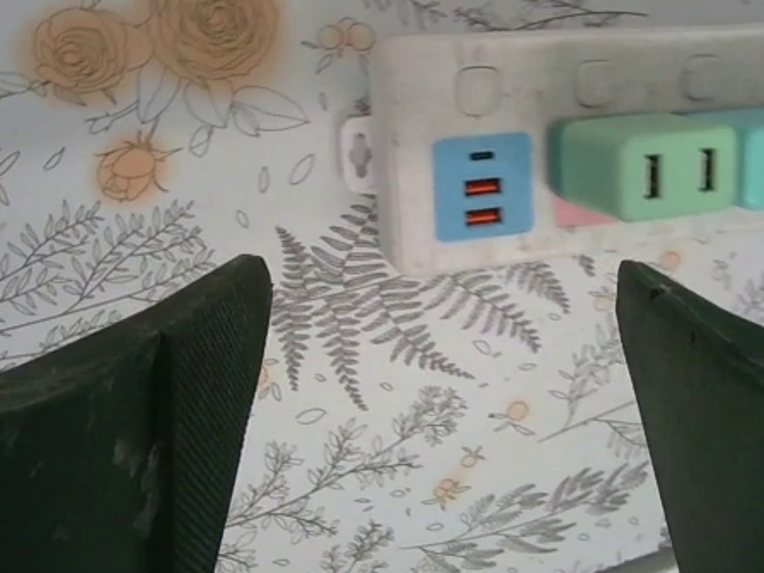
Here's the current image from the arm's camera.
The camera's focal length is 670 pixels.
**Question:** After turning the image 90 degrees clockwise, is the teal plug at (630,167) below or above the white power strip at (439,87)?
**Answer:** below

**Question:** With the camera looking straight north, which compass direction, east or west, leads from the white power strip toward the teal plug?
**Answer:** east

